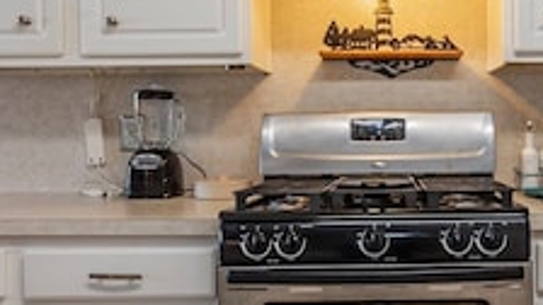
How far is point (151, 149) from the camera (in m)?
2.60
